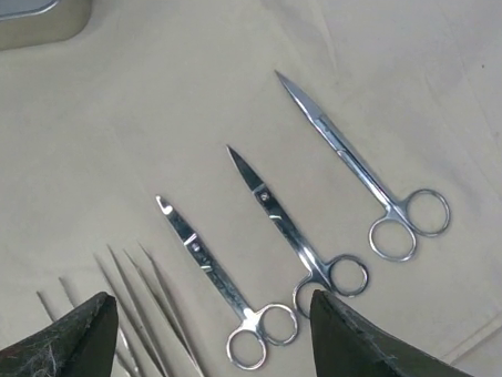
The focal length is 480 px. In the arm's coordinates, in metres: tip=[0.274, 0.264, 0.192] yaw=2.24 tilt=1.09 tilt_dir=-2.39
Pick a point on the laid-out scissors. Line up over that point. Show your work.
Laid-out scissors: pixel (318, 267)
Going straight down, the gripper lands at: (258, 322)
Gap right in the image ≈ 0.041 m
Gap up in the image ≈ 0.035 m
Image right, in the arm's axes = (cos(yaw), sin(yaw)) = (cos(2.24), sin(2.24)) = (-0.620, 0.784)
Image up, in the arm's axes = (-sin(yaw), cos(yaw)) = (-0.784, -0.620)
Move = gap right × image right + gap up × image up = 0.041 × (-0.620, 0.784) + 0.035 × (-0.784, -0.620) = (-0.053, 0.010) m
New position = tip + move = (0.274, 0.264) + (-0.053, 0.010) = (0.221, 0.274) m
Distance to move = √((-0.053)² + 0.010²) = 0.054 m
Lined up before moving (within 0.02 m)? 0.054 ≥ 0.02, so no
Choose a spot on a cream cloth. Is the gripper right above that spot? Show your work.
Cream cloth: pixel (498, 77)
Going straight down, the gripper lands at: (258, 322)
Gap right in the image ≈ 0.164 m
Gap up in the image ≈ 0.161 m
Image right, in the arm's axes = (cos(yaw), sin(yaw)) = (cos(2.24), sin(2.24)) = (-0.620, 0.784)
Image up, in the arm's axes = (-sin(yaw), cos(yaw)) = (-0.784, -0.620)
Move = gap right × image right + gap up × image up = 0.164 × (-0.620, 0.784) + 0.161 × (-0.784, -0.620) = (-0.228, 0.029) m
New position = tip + move = (0.274, 0.264) + (-0.228, 0.029) = (0.046, 0.293) m
Distance to move = √((-0.228)² + 0.029²) = 0.230 m
Lined up (within 0.02 m)? 0.230 ≥ 0.02, so no
